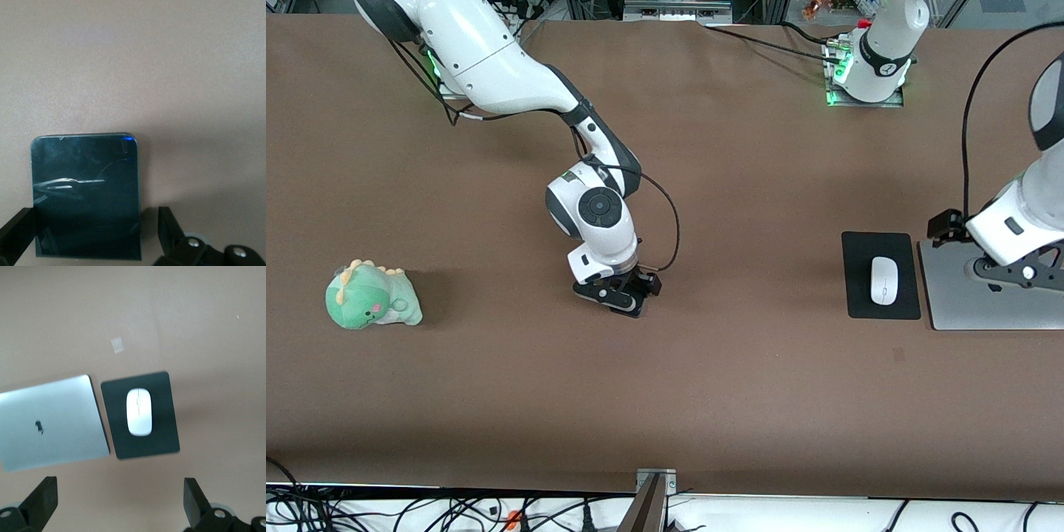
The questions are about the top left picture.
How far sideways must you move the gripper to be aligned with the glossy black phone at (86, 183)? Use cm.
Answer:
0.7 cm to the left, more or less.
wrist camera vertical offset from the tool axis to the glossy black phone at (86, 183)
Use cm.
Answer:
It's 2.9 cm up.
